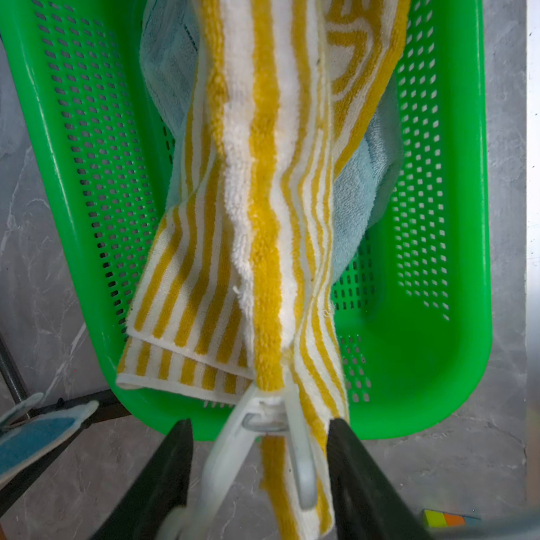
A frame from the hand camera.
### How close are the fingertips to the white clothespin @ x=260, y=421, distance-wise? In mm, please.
The gap is 5 mm.

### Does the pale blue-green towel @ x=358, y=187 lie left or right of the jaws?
I'd say right.

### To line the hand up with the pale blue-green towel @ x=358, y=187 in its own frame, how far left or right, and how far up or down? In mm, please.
Go 66 mm right and 39 mm up.

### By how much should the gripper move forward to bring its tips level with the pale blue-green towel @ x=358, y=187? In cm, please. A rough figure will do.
Around 15 cm forward.

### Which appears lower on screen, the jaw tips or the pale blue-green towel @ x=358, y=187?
In the picture, the jaw tips appear lower than the pale blue-green towel @ x=358, y=187.

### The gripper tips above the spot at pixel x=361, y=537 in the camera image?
Yes.

